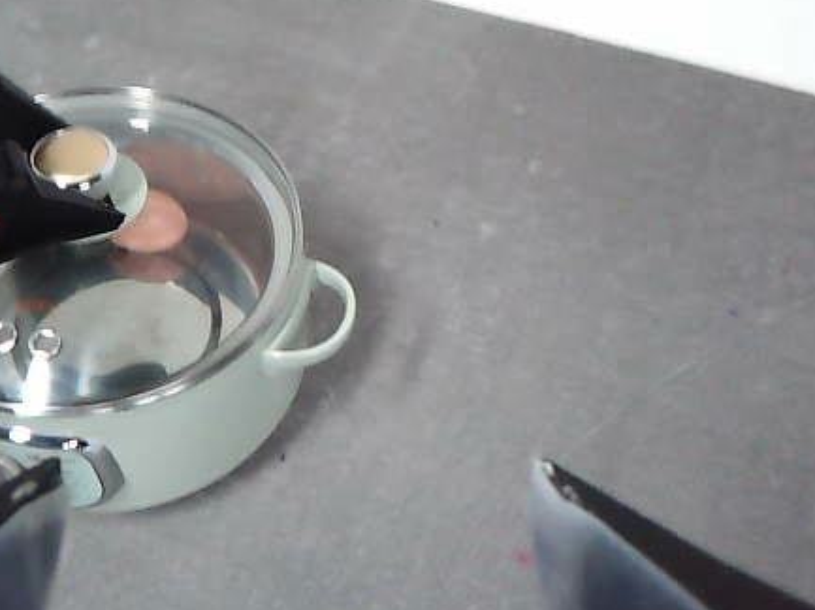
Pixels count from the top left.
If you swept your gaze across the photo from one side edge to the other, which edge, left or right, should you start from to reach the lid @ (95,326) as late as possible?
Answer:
right
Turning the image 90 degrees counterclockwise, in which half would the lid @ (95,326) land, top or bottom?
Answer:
bottom
